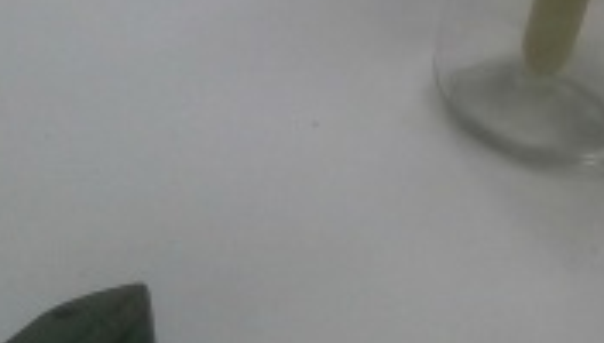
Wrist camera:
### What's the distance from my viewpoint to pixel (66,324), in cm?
8.0 cm

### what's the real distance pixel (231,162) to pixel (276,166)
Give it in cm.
1.4 cm

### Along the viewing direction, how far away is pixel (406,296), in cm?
20.1 cm

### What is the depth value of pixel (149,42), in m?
0.293 m

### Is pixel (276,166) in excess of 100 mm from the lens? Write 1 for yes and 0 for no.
1

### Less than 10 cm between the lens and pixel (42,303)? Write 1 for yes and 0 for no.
0

